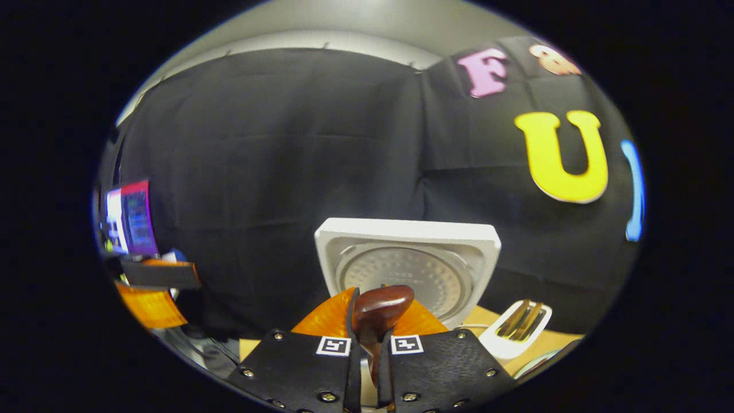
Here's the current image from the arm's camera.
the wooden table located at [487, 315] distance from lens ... 394 mm
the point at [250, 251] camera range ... 674 mm
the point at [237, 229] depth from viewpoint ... 636 mm
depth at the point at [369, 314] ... 80 mm
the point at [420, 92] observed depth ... 642 mm
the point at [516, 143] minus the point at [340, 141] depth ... -378 mm
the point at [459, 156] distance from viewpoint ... 550 mm
